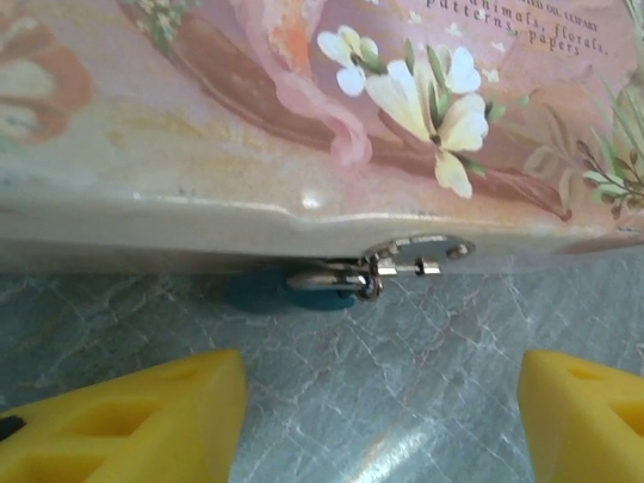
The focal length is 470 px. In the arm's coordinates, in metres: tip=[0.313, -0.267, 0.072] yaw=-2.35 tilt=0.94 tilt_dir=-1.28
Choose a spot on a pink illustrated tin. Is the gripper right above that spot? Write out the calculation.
Pink illustrated tin: pixel (358, 90)
Where the gripper would land: (275, 368)
Error right in the image ≈ -0.020 m (measured in the arm's xy plane; from this camera angle, the point appears right of the landing spot)
Error up in the image ≈ 0.044 m
Image right, in the arm's axes = (cos(yaw), sin(yaw)) = (cos(-2.35), sin(-2.35)) = (-0.703, -0.711)
Image up, in the arm's axes = (-sin(yaw), cos(yaw)) = (0.711, -0.703)
Move = error right × image right + error up × image up = -0.020 × (-0.703, -0.711) + 0.044 × (0.711, -0.703) = (0.045, -0.017) m
New position = tip + move = (0.313, -0.267) + (0.045, -0.017) = (0.358, -0.284) m
Length of the move = √(0.045² + (-0.017)²) = 0.048 m
Lined up (within 0.02 m)? 0.048 ≥ 0.02, so no
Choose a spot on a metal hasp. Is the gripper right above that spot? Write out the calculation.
Metal hasp: pixel (412, 257)
Where the gripper would land: (275, 368)
Error right in the image ≈ 0.002 m
Error up in the image ≈ 0.021 m
Image right, in the arm's axes = (cos(yaw), sin(yaw)) = (cos(-2.35), sin(-2.35)) = (-0.703, -0.711)
Image up, in the arm's axes = (-sin(yaw), cos(yaw)) = (0.711, -0.703)
Move = error right × image right + error up × image up = 0.002 × (-0.703, -0.711) + 0.021 × (0.711, -0.703) = (0.014, -0.016) m
New position = tip + move = (0.313, -0.267) + (0.014, -0.016) = (0.327, -0.283) m
Length of the move = √(0.014² + (-0.016)²) = 0.021 m
Lined up (within 0.02 m)? 0.021 ≥ 0.02, so no
